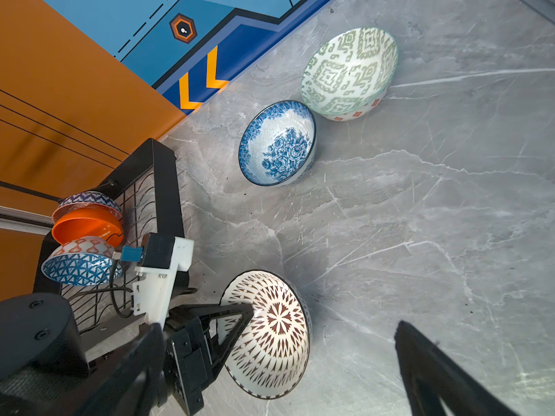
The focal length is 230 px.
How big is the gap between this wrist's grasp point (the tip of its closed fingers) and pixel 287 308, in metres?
0.185

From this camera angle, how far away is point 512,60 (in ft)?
0.817

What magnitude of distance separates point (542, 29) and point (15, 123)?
875mm

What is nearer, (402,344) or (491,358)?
(402,344)

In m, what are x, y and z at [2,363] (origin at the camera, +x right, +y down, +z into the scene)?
(-0.141, 0.075, 0.123)

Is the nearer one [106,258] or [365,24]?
[365,24]

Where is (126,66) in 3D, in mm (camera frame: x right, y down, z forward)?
(-296, -261, 455)

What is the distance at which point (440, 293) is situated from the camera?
8.96 inches

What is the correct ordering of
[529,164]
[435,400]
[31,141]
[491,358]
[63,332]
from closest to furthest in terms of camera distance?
[435,400]
[63,332]
[491,358]
[529,164]
[31,141]

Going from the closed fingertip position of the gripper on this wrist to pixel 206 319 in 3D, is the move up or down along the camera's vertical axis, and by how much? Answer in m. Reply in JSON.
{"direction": "down", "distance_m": 0.057}

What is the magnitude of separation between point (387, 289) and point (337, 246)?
2.71 inches

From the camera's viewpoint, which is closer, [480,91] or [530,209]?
[530,209]

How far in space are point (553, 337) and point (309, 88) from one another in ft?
1.101

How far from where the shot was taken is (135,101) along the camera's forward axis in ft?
1.698

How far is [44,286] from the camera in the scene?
0.536 metres

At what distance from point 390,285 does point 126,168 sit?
52.4cm

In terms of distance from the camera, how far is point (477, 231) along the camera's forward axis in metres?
0.226

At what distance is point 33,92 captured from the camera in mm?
452

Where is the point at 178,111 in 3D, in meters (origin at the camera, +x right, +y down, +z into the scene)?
(-0.241, -0.221, 0.565)

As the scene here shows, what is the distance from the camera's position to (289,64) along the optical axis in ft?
1.379

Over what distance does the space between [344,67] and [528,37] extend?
0.641 ft

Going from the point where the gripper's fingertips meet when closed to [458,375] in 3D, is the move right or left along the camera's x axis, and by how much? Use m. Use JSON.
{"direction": "right", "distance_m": 0.051}

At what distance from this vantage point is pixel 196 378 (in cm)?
20.7

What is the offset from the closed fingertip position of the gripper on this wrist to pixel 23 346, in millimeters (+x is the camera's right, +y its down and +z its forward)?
(-139, 23, 36)

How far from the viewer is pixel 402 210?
0.263m

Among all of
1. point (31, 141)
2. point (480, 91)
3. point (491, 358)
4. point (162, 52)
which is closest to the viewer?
point (491, 358)

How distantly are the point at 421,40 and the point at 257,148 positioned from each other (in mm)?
261
